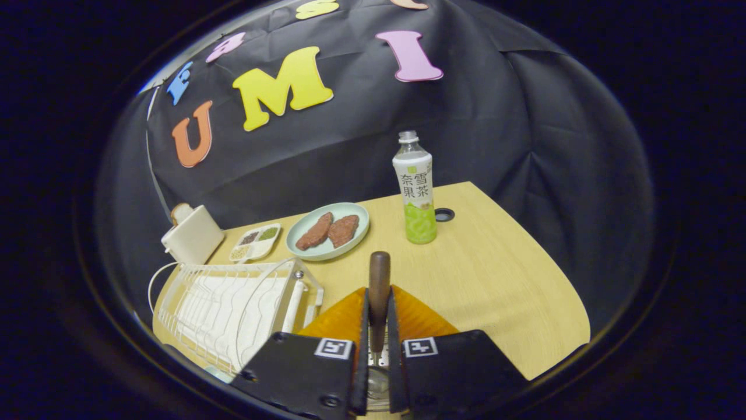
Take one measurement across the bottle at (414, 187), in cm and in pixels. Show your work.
True size ≈ 4.8 cm
Edge pixels: (400, 188), (432, 186)
Apparent size = √((432 - 400)² + (188 - 186)²) = 32 px
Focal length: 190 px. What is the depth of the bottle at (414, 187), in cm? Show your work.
Distance = focal length · true size / apparent size = 190 · 4.8 / 32 = 28.5 cm
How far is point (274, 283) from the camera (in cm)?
28.9
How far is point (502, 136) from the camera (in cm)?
50.5
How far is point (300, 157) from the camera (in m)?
0.547
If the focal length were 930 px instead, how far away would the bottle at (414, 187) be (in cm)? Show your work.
Distance = focal length · true size / apparent size = 930 · 4.8 / 32 = 139.5 cm
